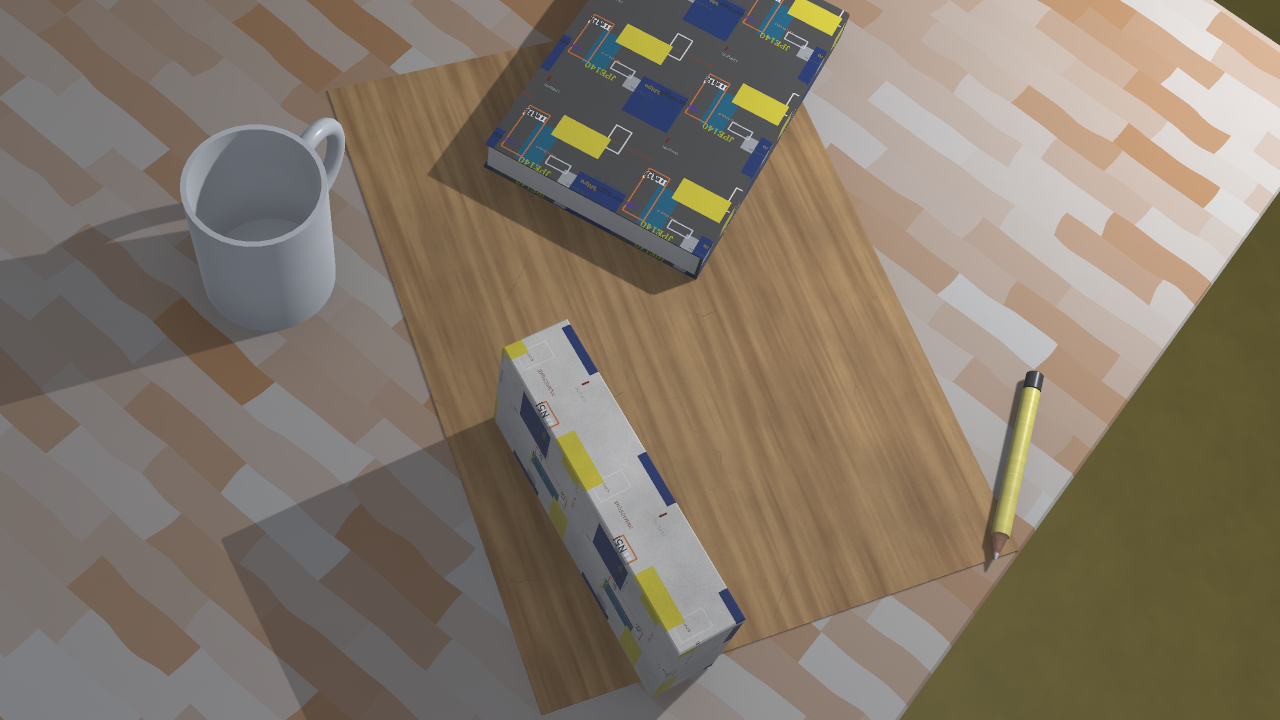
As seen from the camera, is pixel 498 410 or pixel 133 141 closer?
pixel 498 410

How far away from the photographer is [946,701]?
1.627 metres

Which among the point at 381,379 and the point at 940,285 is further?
the point at 940,285

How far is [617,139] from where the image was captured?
0.878 metres

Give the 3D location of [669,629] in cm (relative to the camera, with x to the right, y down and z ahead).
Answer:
(1.4, 12.5, 68.7)

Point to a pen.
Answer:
(1016, 460)

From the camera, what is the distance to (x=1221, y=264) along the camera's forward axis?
3.057 ft

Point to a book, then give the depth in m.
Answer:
(664,114), 0.891 m

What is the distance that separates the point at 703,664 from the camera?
75.4 cm

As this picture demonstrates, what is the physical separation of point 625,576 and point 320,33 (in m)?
0.413

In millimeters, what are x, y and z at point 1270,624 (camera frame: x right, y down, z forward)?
(732, 307, 1721)

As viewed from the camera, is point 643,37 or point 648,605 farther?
point 643,37

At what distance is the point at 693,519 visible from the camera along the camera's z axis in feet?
2.652

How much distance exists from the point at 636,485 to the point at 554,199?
233 millimetres

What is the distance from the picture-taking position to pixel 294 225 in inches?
33.41

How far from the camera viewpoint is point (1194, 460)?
5.908ft

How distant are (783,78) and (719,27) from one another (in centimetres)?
5.3

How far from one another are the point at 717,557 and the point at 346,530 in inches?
7.80

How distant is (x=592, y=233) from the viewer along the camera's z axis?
2.878 ft
